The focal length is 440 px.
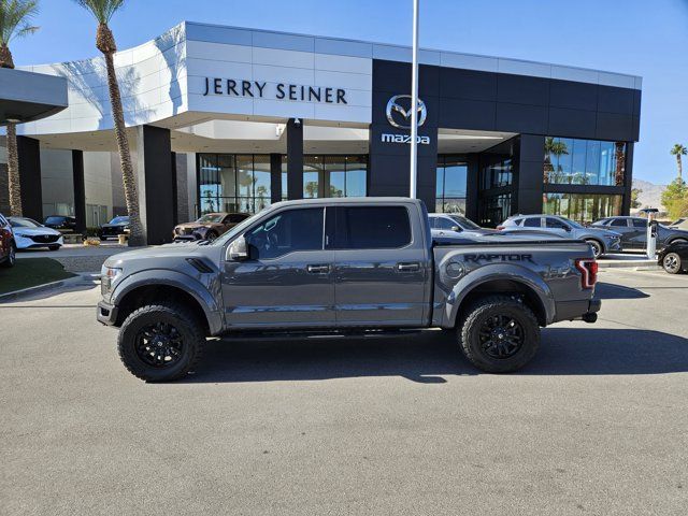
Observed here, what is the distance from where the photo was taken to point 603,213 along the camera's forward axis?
28594 millimetres

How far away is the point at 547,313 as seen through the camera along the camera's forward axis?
4.91 m

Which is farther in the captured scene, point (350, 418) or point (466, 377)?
point (466, 377)

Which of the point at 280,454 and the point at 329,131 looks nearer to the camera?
the point at 280,454

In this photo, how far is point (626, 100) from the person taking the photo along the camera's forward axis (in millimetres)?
26031

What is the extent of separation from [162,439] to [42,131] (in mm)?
27389

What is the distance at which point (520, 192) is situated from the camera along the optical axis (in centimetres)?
2517

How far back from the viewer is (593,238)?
54.0ft

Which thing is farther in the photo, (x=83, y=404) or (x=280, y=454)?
(x=83, y=404)

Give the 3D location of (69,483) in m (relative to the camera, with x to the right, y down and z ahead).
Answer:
(-1.82, 1.49, 2.90)

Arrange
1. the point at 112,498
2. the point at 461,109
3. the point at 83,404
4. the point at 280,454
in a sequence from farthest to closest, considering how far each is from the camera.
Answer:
the point at 461,109 > the point at 83,404 > the point at 280,454 > the point at 112,498

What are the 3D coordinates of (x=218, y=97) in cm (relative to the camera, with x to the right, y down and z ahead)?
(-559, -717, 1952)

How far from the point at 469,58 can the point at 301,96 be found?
9281 mm

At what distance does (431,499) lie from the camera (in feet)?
8.88

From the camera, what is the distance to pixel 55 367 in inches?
205

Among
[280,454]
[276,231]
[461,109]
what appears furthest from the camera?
[461,109]

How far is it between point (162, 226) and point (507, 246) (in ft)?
65.7

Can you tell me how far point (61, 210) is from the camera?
40.7 meters

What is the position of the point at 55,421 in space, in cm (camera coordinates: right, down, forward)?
(-250, 142, 378)

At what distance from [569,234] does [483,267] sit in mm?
12772

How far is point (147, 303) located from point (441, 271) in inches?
131

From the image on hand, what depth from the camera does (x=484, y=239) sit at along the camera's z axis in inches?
210

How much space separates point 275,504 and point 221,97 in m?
19.7
